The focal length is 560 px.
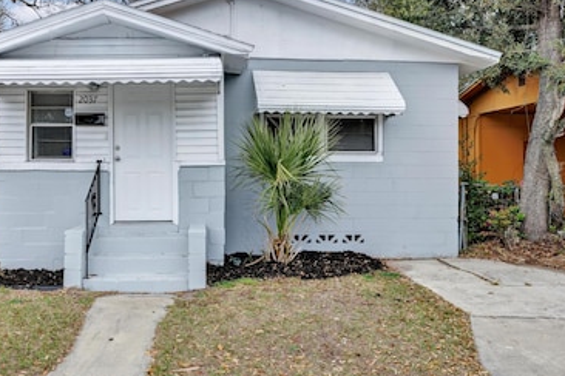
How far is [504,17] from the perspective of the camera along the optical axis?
440 inches

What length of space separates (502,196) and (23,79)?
8410 mm

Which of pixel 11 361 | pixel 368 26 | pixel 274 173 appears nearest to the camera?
pixel 11 361

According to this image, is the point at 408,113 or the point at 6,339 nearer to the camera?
the point at 6,339

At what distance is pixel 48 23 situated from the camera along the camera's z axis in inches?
287

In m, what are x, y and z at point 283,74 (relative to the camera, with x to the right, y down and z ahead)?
(-0.01, -1.80, 8.91)

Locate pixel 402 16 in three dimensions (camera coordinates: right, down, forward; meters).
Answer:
(2.66, -3.88, 12.91)

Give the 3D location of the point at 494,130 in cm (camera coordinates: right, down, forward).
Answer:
(536, -148, 1487)

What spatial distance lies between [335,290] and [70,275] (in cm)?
325

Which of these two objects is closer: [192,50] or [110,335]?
[110,335]

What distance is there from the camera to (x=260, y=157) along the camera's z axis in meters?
7.55

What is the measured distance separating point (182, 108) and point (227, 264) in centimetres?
236

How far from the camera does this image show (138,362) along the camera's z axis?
4.66m

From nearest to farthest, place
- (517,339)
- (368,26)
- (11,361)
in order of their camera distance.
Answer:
(11,361) → (517,339) → (368,26)

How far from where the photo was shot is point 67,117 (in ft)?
25.8

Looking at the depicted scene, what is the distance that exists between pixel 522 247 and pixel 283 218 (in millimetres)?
4722

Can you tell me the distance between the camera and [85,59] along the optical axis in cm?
748

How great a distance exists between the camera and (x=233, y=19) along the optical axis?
900cm

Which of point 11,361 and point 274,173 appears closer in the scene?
point 11,361

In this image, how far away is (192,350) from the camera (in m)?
4.86

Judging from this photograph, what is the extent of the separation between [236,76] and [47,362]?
5.57m

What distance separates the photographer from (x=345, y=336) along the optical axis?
5155 millimetres

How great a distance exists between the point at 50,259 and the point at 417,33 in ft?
21.6
